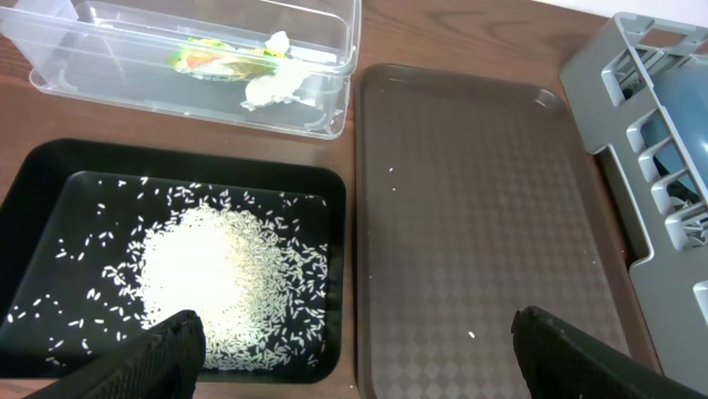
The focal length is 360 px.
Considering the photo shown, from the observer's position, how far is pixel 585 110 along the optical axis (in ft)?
1.60

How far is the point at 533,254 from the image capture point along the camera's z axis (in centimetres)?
39.1

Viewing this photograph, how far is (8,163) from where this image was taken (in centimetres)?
33.0

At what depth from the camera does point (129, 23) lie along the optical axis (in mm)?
429

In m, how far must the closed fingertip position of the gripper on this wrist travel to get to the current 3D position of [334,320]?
0.24

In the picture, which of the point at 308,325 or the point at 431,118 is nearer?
the point at 308,325

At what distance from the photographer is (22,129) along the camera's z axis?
34.8 centimetres

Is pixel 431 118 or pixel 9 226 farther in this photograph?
pixel 431 118

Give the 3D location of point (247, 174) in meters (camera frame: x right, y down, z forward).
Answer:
(-0.107, -0.025, 0.350)

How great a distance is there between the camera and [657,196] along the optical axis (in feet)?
1.26

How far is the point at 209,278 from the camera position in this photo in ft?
1.03

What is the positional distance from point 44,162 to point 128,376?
1.099 feet

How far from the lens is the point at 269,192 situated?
0.36 m

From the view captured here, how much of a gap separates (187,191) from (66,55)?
0.16m

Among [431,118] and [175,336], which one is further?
[431,118]

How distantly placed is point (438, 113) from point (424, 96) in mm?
30

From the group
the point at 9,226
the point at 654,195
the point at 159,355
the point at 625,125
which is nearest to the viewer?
the point at 159,355

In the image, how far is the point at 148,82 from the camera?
0.35 metres

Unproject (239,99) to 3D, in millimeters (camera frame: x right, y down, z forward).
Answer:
(-119, -102, 362)

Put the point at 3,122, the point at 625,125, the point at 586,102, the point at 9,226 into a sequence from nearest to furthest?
1. the point at 9,226
2. the point at 3,122
3. the point at 625,125
4. the point at 586,102

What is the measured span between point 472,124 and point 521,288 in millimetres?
209

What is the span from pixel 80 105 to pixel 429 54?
42.8cm

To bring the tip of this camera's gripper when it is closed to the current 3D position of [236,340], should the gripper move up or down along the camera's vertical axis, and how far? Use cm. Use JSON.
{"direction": "down", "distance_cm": 8.3}

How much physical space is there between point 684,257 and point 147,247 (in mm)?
512

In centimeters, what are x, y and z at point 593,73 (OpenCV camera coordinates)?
(32.0, -17.1, 48.1)

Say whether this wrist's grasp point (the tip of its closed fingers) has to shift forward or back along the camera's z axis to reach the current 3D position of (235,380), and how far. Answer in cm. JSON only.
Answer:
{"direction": "forward", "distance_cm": 18.1}

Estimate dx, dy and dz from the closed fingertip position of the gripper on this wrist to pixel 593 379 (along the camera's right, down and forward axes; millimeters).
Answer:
(45, -1, -29)
